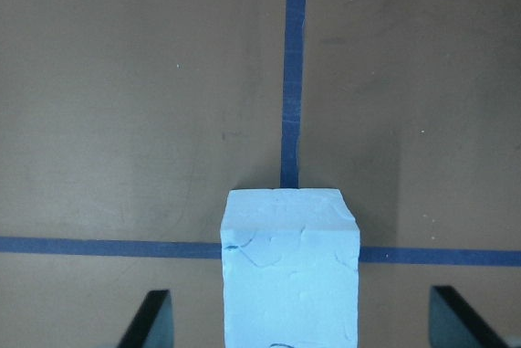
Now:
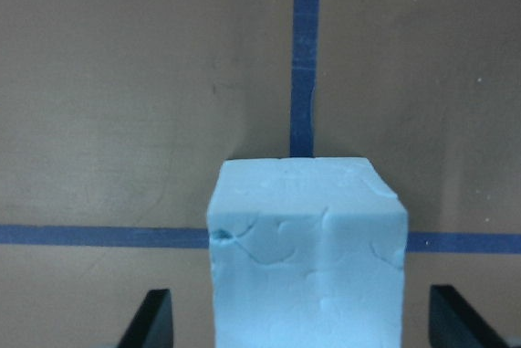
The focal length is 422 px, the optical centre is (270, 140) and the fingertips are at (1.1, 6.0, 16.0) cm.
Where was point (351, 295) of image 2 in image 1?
[321, 289]
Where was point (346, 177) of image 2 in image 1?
[321, 204]
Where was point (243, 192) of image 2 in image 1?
[245, 214]
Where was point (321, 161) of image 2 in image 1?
[304, 191]
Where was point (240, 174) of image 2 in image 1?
[243, 201]
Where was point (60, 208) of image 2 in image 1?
[101, 226]
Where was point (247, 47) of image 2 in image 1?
[249, 106]
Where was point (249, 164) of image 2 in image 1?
[249, 193]
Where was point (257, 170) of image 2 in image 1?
[256, 198]
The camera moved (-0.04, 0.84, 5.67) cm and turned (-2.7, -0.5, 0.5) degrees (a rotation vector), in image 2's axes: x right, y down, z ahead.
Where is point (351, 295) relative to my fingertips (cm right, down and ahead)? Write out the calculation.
Same point in image 1: (321, 289)
Lens distortion: small
Corrected for the turn = (321, 289) rotated by (2.7, 0.5, -0.5) degrees = (325, 267)
Parallax in y = 267 − 295 = -28 px
Pixels from centre = 267 − 140 = 127 px
Depth = (focal length × move down − pixels from centre × move ahead) / parallax = (422 × 0.84 − 127 × 5.67) / (-28) = (354.48 − 720.09) / (-28) = -365.61 / (-28) = 13.1 cm
Right of the camera = (x − centre x) × depth / focal length = (351 − 270) × 13.1 / 422 = 2.5 cm
Down from the camera = (y − centre y) × depth / focal length = (295 − 140) × 13.1 / 422 = 4.8 cm
Offset = (right, down, depth) − fingertips = (2.5, 4.8, 13.1) − (1.1, 6.0, 16.0) = (1.4, -1.2, -2.9) cm
Between the fingers? maybe
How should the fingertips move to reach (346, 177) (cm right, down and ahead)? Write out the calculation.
Same point in image 1: (321, 204)
Lens distortion: small
Corrected for the turn = (321, 204) rotated by (2.7, 0.5, -0.5) degrees = (325, 183)
Parallax in x = 325 − 346 = -21 px
Pixels from centre = 325 − 270 = 55 px
Depth = (focal length × move right − pixels from centre × move ahead) / parallax = (422 × (-0.04) − 55 × 5.67) / (-21) = (-16.88 − 311.85) / (-21) = -328.73 / (-21) = 15.7 cm
Right of the camera = (x − centre x) × depth / focal length = (346 − 270) × 15.7 / 422 = 2.8 cm
Down from the camera = (y − centre y) × depth / focal length = (177 − 140) × 15.7 / 422 = 1.4 cm
Offset = (right, down, depth) − fingertips = (2.8, 1.4, 15.7) − (1.1, 6.0, 16.0) = (1.7, -4.6, -0.3) cm
Between the fingers? no
